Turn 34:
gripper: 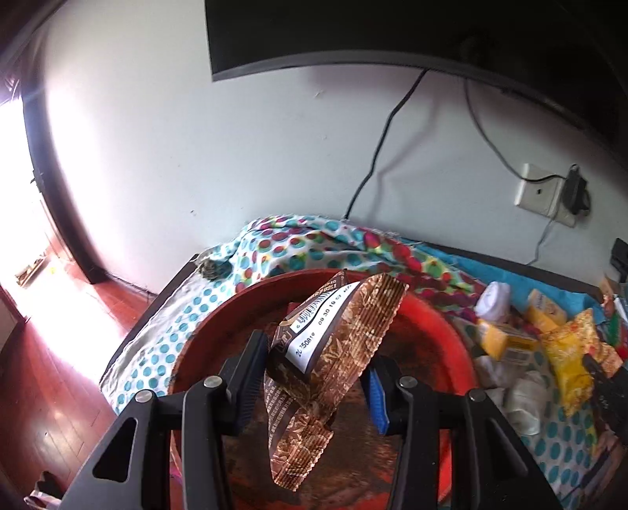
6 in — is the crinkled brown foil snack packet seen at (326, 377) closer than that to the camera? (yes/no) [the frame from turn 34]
yes
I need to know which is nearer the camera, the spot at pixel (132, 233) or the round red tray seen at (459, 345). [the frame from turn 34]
round red tray seen at (459, 345)
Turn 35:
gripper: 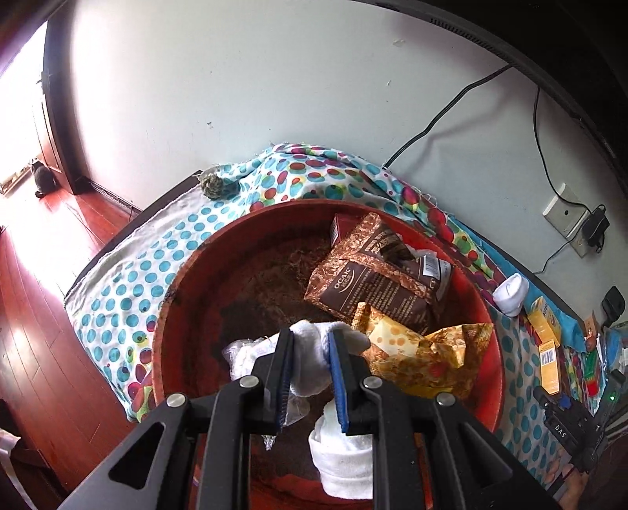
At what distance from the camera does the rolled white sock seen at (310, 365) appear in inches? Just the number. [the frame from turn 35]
4.7
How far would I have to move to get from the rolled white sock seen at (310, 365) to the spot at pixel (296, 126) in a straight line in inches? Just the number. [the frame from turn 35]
17.1
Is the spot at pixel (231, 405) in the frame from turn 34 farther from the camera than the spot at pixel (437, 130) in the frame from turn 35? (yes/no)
no
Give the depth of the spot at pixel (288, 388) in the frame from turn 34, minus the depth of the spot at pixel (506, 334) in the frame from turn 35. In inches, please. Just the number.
-5.8
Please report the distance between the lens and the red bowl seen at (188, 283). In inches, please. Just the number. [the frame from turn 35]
7.1
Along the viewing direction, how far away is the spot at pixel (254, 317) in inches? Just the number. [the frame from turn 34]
12.2
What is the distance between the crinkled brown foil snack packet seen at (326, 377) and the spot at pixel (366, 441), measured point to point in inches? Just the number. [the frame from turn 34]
6.6
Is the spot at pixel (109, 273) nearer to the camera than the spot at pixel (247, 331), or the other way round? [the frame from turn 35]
spot at pixel (247, 331)
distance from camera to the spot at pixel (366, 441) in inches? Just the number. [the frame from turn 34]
7.4
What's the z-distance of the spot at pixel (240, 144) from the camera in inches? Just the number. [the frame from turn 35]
19.0
